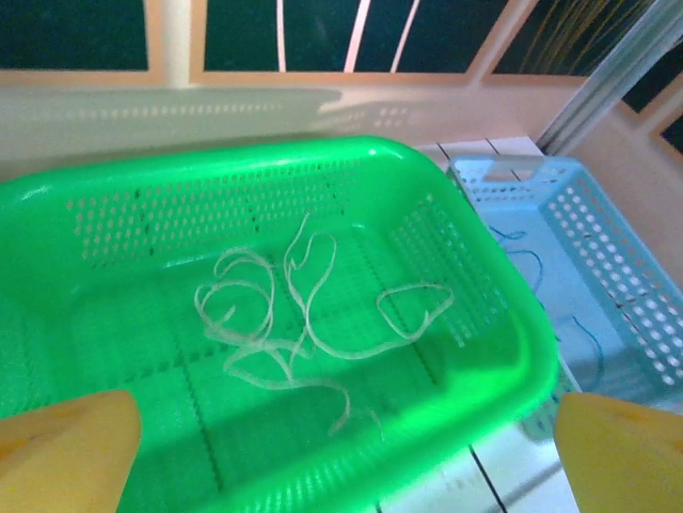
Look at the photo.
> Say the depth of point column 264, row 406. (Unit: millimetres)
About 325 millimetres.
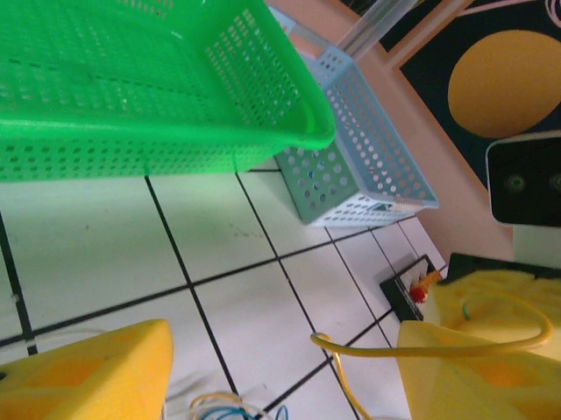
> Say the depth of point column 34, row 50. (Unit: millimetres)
About 263 millimetres.
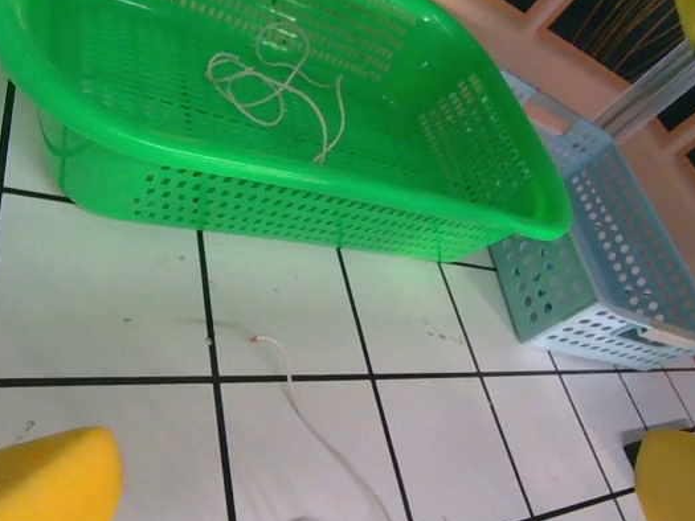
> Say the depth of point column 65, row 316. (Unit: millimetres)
About 244 millimetres.
